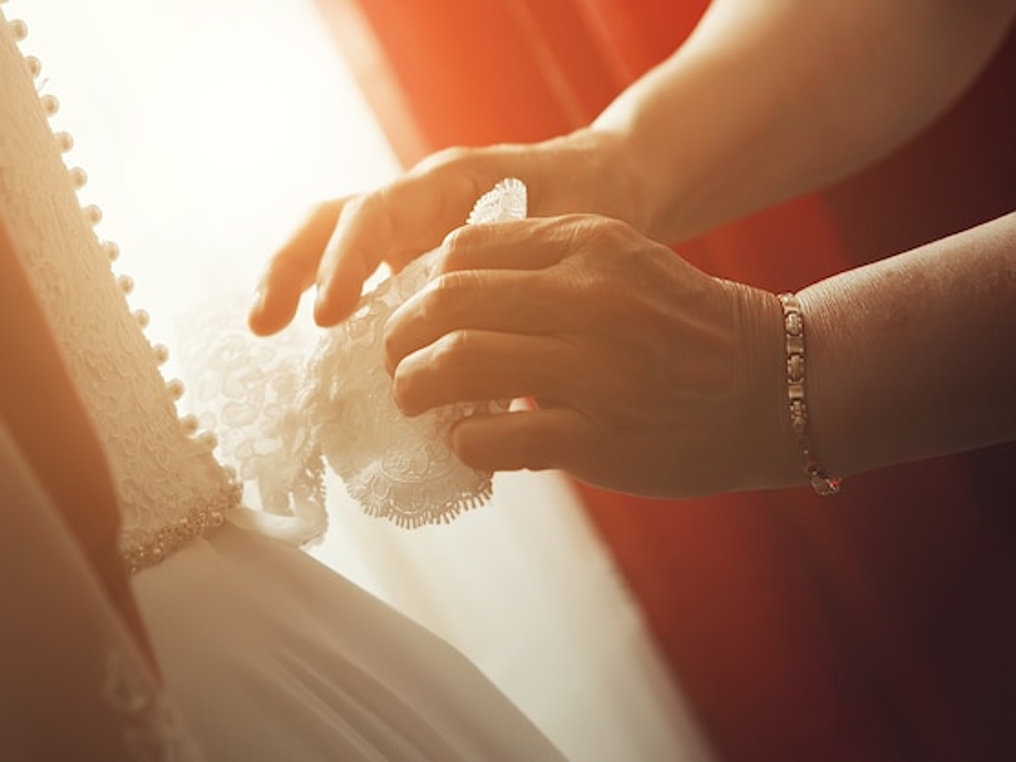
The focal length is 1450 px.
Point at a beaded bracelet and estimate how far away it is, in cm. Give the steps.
Pixel: (799, 395)
Edge pixels: (784, 295), (819, 494)
Apparent size = sqrt((819 - 784)^2 + (494 - 295)^2) = 202 px
True size ≈ 6.2 cm
Depth = focal length * true size / apparent size = 1450 * 6.2 / 202 = 44.5 cm
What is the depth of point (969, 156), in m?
0.656
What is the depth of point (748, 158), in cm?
58.0
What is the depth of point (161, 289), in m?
0.651
